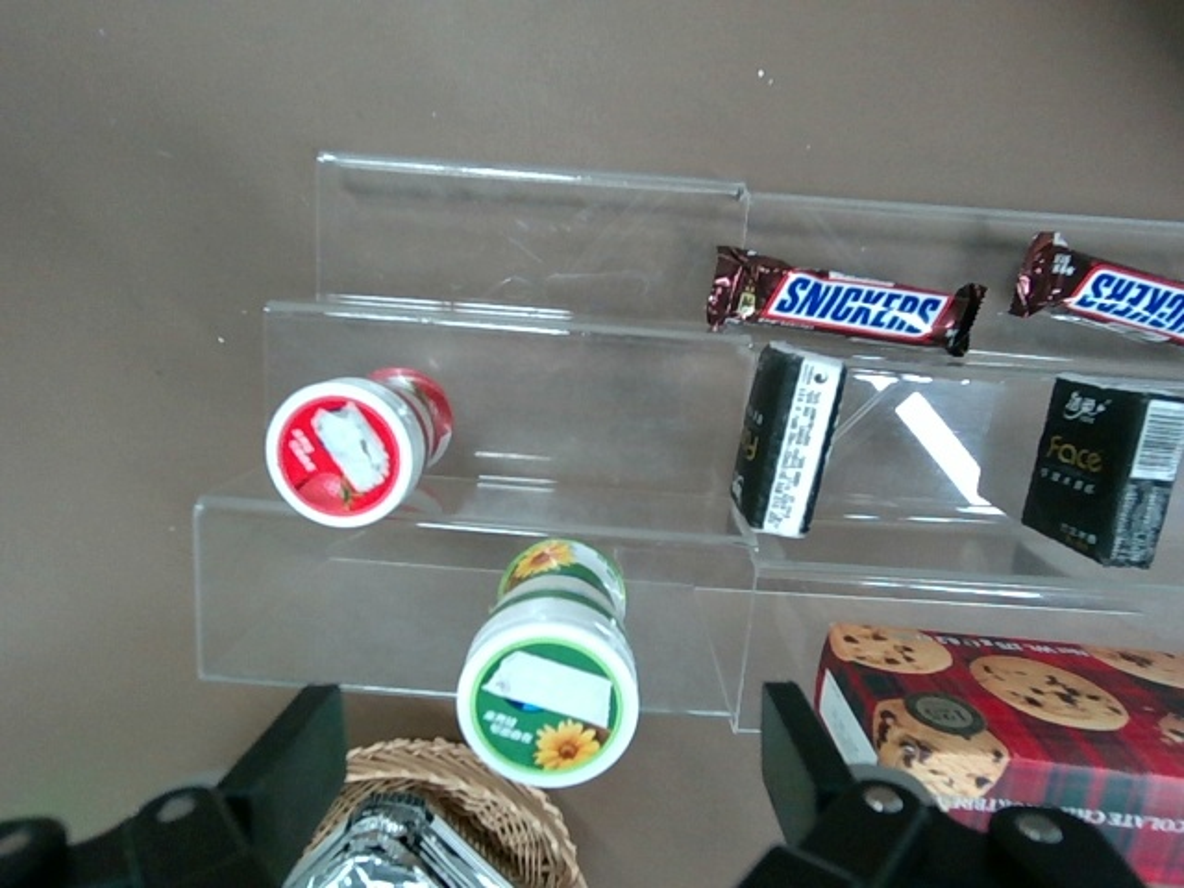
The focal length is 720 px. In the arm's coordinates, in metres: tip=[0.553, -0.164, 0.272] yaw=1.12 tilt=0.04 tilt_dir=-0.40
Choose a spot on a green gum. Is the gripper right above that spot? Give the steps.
Green gum: at (548, 690)
Going straight down, the gripper lands at: (584, 461)
Error right in the image: about -0.006 m
Error up in the image: about -0.027 m
Image right, in the arm's axes = (cos(yaw), sin(yaw)) = (cos(1.12), sin(1.12)) = (0.436, 0.900)
Image up, in the arm's axes = (-sin(yaw), cos(yaw)) = (-0.900, 0.436)
Move = error right * image right + error up * image up = -0.006 * (0.436, 0.900) + (-0.027) * (-0.900, 0.436) = (0.022, -0.017) m
New position = tip + move = (0.553, -0.164) + (0.022, -0.017) = (0.575, -0.181) m
Distance to move = sqrt(0.022^2 + (-0.017)^2) = 0.028 m
Lined up (within 0.02 m)? 0.028 >= 0.02, so no
